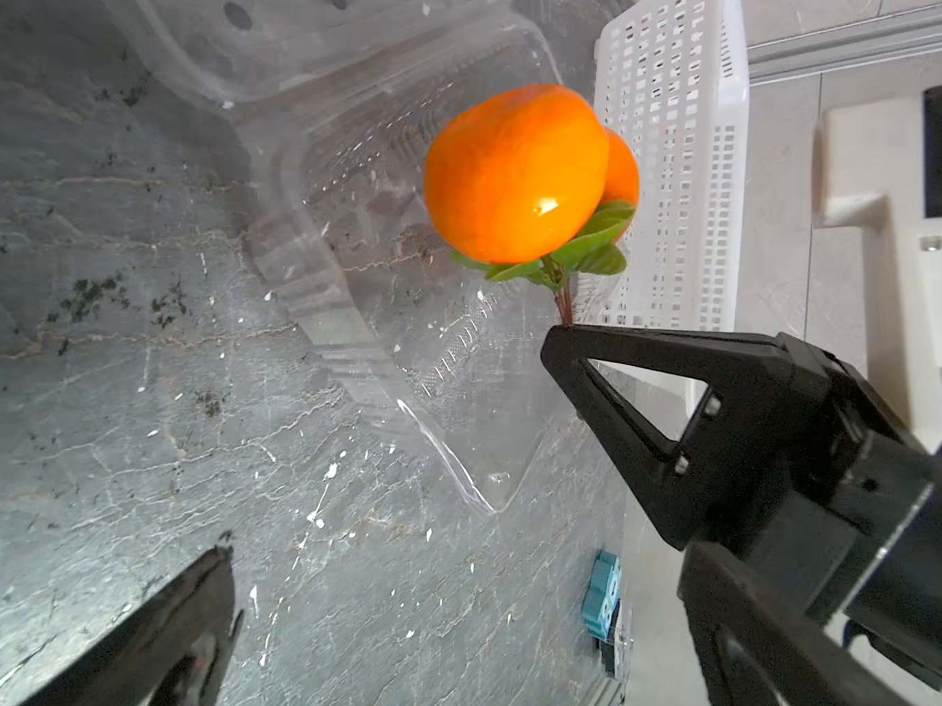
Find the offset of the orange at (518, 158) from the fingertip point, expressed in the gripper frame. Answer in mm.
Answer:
About 17 millimeters to the right, 66 millimeters up and 84 millimeters forward.
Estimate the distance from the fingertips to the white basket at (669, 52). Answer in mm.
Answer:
The gap is 381 millimeters.
